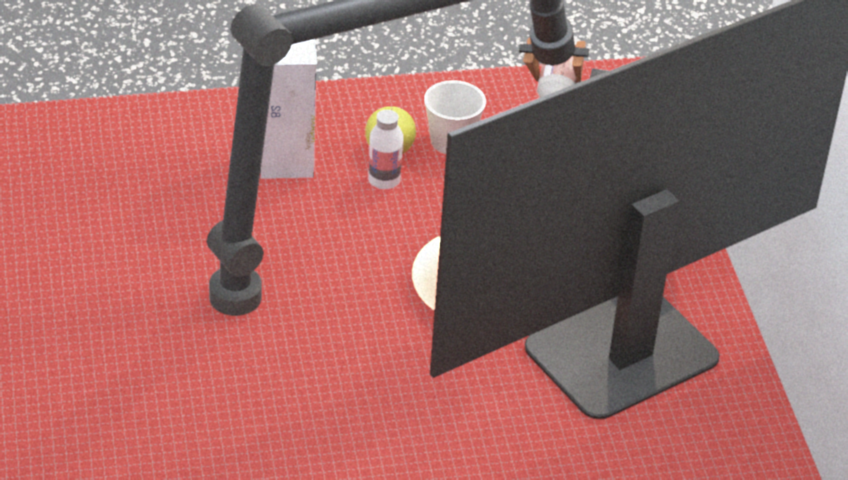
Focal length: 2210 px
Q1. Estimate the true distance between the box at <292, 116> and the point at <692, 261>. Tell me briefly.
A1. That's roughly 0.60 meters.

Q2. Please report the distance between the lens and the box at <292, 116>. Tell me briefly.
A2. About 3.06 meters.

Q3. How far from the monitor at <632, 201> is the cup at <451, 109>? Tell me briefly.
A3. 0.57 meters

Q4. In terms of depth, which comes first from the camera: the monitor at <632, 201> or the point at <86, 111>? Tell me briefly.
A4. The monitor at <632, 201> sits closer.

Q5. Tell me the distance from the viewpoint to the bottle at <385, 151>. Tell me briefly.
A5. Its depth is about 3.08 meters.

Q6. At what distance from the camera does the cup at <451, 109> appear? Tell me briefly.
A6. 3.22 meters or so.

Q7. Can you measure the bottle at <385, 151> to the point at <552, 375>? Tell me briefly.
A7. They're about 0.43 meters apart.

